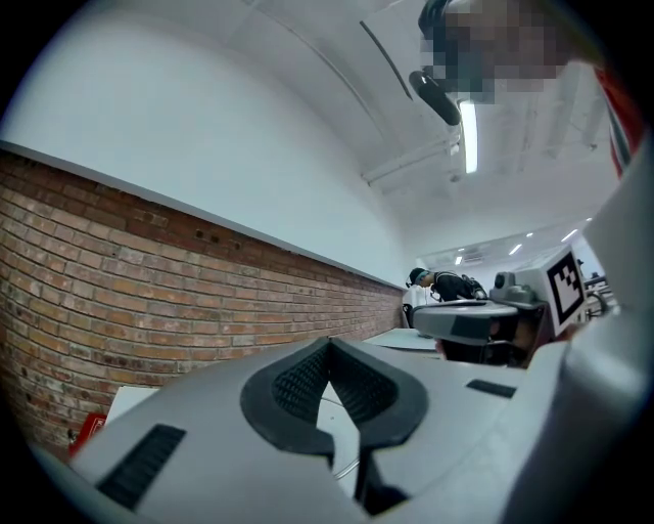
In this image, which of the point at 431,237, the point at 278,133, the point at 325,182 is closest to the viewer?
the point at 278,133

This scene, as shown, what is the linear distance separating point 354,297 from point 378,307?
0.636 metres

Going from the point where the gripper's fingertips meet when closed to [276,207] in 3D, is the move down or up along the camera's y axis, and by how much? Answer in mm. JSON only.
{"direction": "up", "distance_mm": 358}

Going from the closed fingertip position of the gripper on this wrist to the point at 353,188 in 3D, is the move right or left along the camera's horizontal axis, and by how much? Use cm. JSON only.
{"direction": "right", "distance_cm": 30.5}

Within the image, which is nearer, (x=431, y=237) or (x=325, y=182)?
(x=325, y=182)

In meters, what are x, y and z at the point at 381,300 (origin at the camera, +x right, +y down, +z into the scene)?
(0.778, 0.533, 2.047)

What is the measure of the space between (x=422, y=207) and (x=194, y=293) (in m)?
3.976

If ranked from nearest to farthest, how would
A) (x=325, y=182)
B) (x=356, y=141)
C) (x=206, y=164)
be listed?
1. (x=206, y=164)
2. (x=325, y=182)
3. (x=356, y=141)

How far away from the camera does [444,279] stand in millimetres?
1376

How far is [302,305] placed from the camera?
1.003m

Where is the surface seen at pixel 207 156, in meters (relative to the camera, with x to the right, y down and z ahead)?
(-0.544, -0.490, 0.530)

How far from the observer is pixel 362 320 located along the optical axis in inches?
61.26

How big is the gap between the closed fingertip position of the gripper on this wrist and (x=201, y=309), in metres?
0.729

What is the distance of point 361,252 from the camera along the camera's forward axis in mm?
1492

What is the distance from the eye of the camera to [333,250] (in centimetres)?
115.2

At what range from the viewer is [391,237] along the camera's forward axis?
2.463m

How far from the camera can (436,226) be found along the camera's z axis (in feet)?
9.322

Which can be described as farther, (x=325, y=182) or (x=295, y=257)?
(x=325, y=182)

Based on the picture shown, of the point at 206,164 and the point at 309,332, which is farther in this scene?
the point at 309,332

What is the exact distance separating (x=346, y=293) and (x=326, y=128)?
1.883 m

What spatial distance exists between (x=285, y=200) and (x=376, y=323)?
1.721 meters

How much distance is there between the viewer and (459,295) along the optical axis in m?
1.235

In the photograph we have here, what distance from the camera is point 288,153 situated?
3.126 feet

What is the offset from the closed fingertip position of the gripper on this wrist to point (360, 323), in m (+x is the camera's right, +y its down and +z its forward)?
(0.349, 0.586, 1.406)

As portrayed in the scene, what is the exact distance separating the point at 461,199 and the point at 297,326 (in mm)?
3817

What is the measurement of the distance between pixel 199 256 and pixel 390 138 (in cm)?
264.4

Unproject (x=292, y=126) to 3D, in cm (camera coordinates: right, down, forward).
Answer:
(-27.3, -113.1, 103.3)
